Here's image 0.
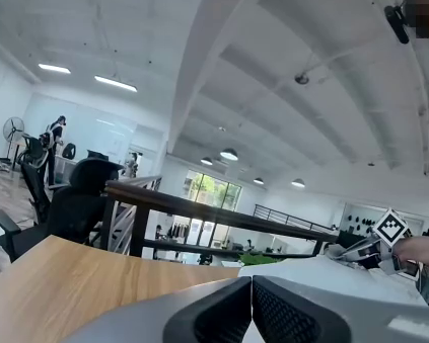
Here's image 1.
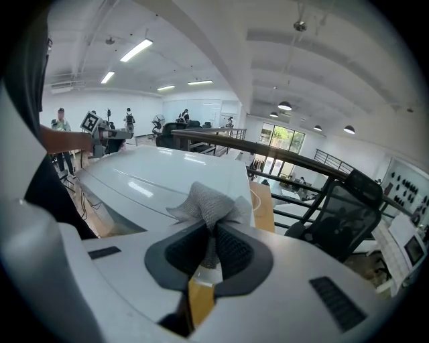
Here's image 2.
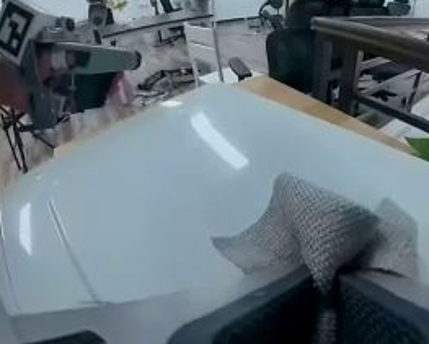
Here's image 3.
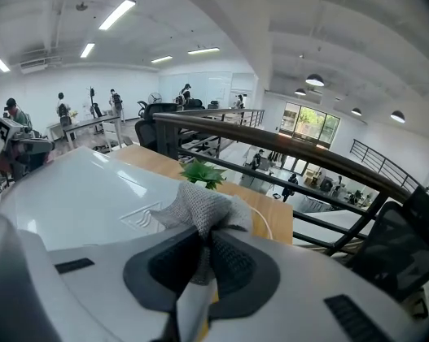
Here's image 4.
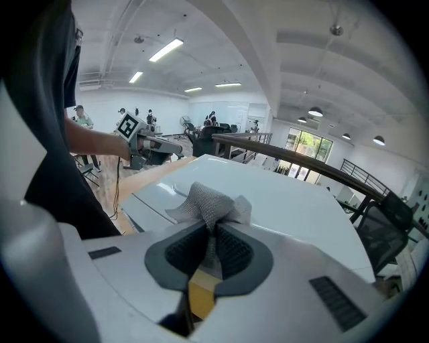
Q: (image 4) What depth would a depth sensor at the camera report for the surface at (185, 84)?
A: around 4.75 meters
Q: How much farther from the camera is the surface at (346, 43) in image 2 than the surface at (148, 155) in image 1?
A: 0.34 meters
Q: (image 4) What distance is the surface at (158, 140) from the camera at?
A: around 0.25 meters
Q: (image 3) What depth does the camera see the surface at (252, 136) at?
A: around 0.59 meters
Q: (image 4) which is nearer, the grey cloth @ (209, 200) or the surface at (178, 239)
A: the surface at (178, 239)
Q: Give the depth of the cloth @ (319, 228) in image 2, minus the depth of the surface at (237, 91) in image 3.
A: -4.41 meters
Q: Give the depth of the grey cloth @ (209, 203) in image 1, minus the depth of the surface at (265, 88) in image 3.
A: -5.29 meters
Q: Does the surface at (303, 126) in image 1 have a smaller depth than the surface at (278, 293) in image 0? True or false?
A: false
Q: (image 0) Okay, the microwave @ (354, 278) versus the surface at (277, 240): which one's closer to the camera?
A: the microwave @ (354, 278)
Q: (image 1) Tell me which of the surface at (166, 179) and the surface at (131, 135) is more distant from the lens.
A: the surface at (131, 135)
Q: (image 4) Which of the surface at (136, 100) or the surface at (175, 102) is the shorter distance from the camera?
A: the surface at (136, 100)
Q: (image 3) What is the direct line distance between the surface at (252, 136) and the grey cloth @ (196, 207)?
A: around 0.56 meters
